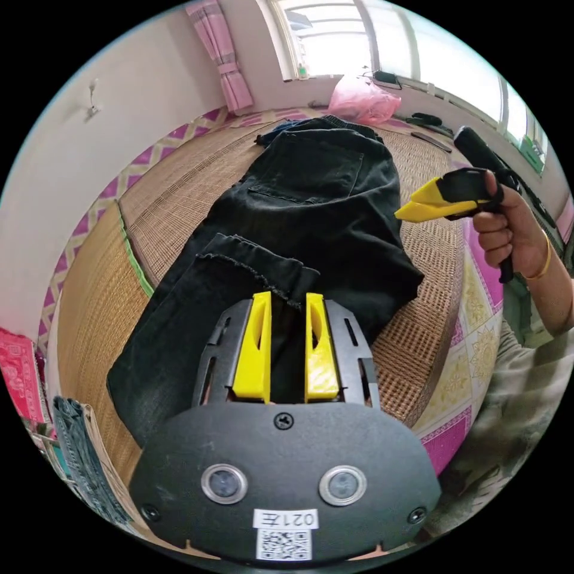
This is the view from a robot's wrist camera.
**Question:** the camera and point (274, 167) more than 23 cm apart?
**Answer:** Yes

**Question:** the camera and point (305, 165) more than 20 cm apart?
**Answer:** Yes

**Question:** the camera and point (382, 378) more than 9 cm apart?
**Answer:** Yes

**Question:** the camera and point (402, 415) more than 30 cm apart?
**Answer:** No

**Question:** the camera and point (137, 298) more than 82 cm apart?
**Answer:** No

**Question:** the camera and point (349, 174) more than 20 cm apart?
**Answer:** Yes

